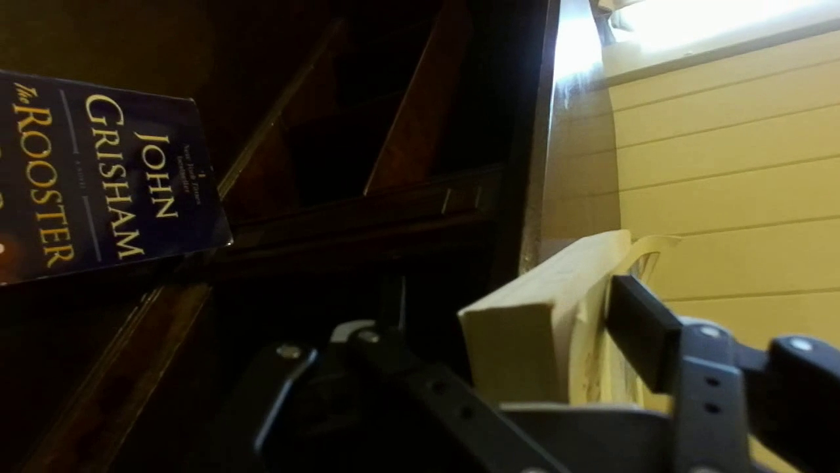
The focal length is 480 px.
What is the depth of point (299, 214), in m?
0.34
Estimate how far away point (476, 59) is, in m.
0.51
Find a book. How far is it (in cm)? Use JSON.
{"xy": [109, 196], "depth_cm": 27.4}
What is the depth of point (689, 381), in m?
0.09
